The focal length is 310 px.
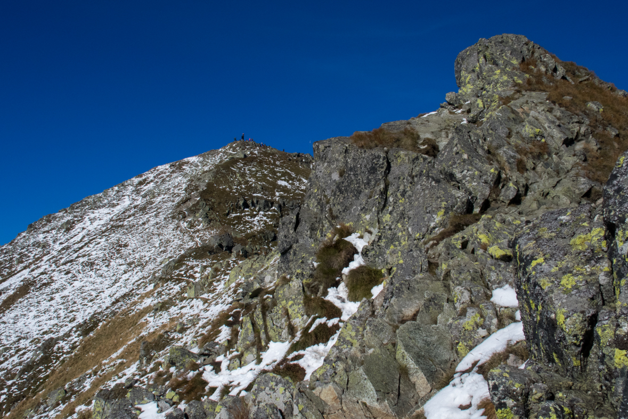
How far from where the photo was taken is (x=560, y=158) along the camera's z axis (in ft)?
54.6

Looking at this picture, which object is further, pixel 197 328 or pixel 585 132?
pixel 197 328

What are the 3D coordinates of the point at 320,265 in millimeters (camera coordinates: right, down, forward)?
(447, 3609, 20297)

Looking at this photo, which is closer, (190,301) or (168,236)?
(190,301)

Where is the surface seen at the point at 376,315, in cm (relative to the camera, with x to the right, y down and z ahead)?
(272, 465, 1372)

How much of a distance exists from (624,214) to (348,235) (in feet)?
50.1

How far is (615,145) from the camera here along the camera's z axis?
54.6ft

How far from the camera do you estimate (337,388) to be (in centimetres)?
1169

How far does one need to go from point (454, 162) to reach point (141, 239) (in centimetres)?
6564

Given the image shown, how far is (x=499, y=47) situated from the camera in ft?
83.0

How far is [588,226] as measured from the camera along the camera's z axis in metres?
7.58

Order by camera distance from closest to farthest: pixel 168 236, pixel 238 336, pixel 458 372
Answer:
pixel 458 372 < pixel 238 336 < pixel 168 236

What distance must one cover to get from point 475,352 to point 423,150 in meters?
14.4

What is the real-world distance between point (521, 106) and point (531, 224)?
1449 cm

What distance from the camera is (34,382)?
34812 mm

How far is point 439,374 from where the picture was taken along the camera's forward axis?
9.89 metres

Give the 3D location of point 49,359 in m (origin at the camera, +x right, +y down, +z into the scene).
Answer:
(-32.21, 18.31, 38.34)

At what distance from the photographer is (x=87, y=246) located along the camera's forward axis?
69.2m

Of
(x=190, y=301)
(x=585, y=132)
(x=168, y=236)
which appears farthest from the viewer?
(x=168, y=236)

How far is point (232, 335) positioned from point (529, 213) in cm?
1943

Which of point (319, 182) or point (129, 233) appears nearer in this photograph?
point (319, 182)

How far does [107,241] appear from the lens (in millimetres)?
68812

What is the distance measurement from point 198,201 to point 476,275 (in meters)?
71.1
